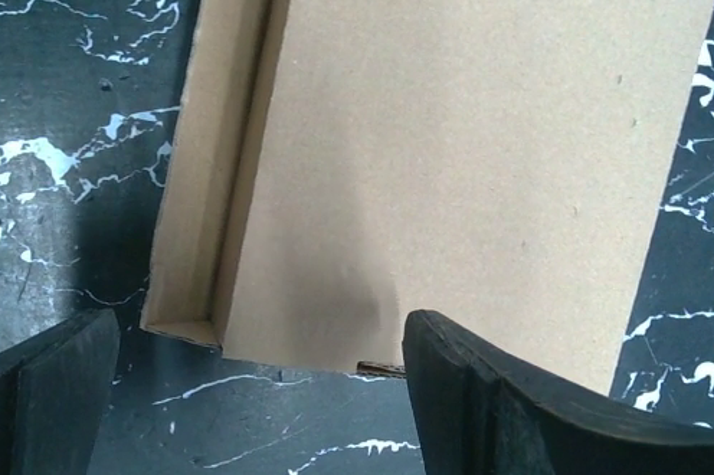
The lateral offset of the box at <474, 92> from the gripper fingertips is 62 millimeters right.
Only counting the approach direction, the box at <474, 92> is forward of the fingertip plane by 55 millimeters.
